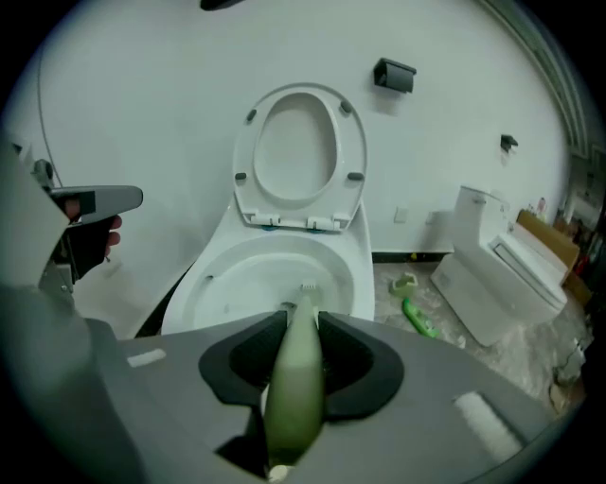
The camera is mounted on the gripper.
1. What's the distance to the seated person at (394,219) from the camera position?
not visible
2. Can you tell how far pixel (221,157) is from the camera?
628 millimetres
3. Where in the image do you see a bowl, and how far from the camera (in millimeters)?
(236,275), 364 millimetres
